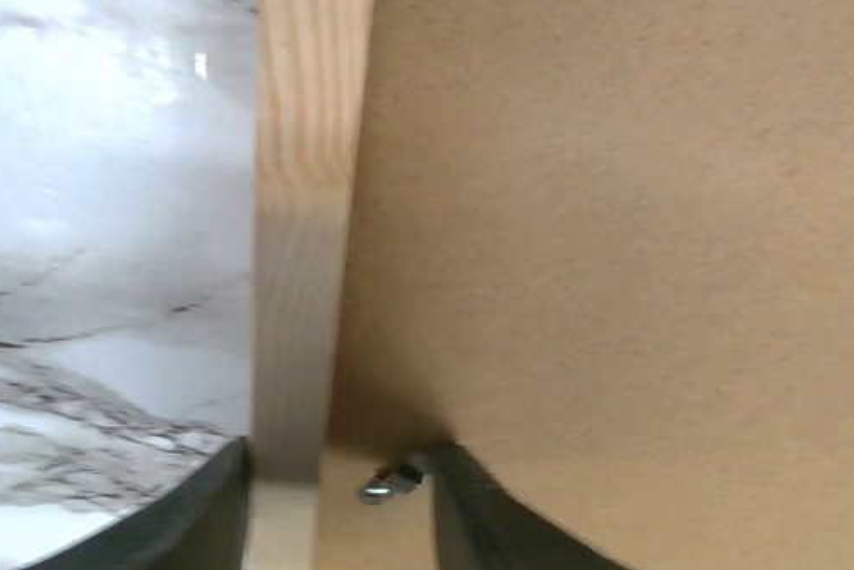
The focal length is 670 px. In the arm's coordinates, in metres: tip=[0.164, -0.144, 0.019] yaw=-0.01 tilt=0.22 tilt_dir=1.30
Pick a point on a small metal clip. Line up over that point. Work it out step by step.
Small metal clip: at (392, 481)
Where the gripper would land: (348, 448)
Offset right in the image ≈ 0.010 m
Offset up in the image ≈ -0.010 m
Image right, in the arm's axes = (cos(yaw), sin(yaw)) = (cos(-0.01), sin(-0.01)) = (1.000, -0.010)
Image up, in the arm's axes = (-sin(yaw), cos(yaw)) = (0.010, 1.000)
Move = offset right · image right + offset up · image up = 0.010 · (1.000, -0.010) + (-0.010) · (0.010, 1.000) = (0.010, -0.010) m
New position = tip + move = (0.164, -0.144) + (0.010, -0.010) = (0.174, -0.154) m
Length of the move = √(0.010² + (-0.010)²) = 0.014 m
Lined up before the move (within 0.02 m)? 0.014 < 0.02, so yes
